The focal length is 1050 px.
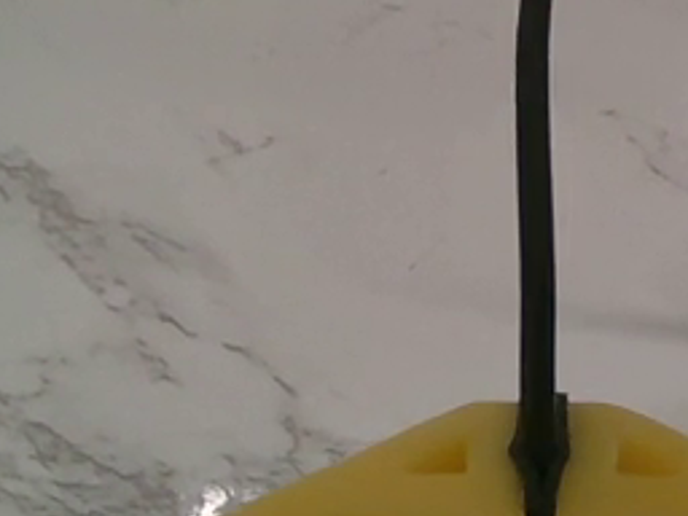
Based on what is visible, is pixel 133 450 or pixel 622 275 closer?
pixel 622 275

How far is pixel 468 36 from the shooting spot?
22.5 cm

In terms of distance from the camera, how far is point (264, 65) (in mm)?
233

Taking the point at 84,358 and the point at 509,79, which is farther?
the point at 84,358

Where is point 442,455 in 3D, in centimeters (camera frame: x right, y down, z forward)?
(0.8, 1.5, 8.4)

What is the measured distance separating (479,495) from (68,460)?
195 millimetres

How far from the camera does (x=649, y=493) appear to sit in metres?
0.075

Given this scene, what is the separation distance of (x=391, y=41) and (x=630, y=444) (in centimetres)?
15.9

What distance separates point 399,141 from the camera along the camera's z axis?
23.1 cm

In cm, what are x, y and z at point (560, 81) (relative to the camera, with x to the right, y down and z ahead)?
(4.7, -3.8, 22.3)

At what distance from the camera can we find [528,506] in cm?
7.7

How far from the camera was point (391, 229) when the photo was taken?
0.235m

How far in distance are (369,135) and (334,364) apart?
52 millimetres

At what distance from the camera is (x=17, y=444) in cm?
25.7

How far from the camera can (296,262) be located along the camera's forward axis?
240 millimetres

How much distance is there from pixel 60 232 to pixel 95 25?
46 millimetres

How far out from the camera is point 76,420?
254 mm

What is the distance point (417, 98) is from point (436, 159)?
0.047 ft

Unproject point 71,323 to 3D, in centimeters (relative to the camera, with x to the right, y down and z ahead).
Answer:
(-5.9, 1.4, 25.0)

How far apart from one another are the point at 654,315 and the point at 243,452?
0.320 feet
